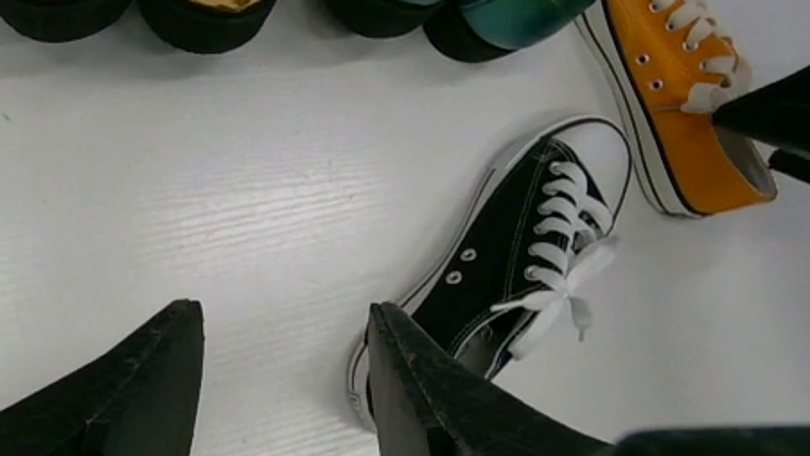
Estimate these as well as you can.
Q1. With scissors working up from the picture's bottom, which of the black sneaker or the orange shoe do they reach first?
A1. the black sneaker

Q2. From the camera's view, which side of the black sneaker faces away from the orange shoe, right or left, so a sideways reach there won't hit the orange shoe?
A2. left

Q3. To make the black sneaker's bounding box enclose the orange shoe as well, do you extend it on the right or left side?
A3. right

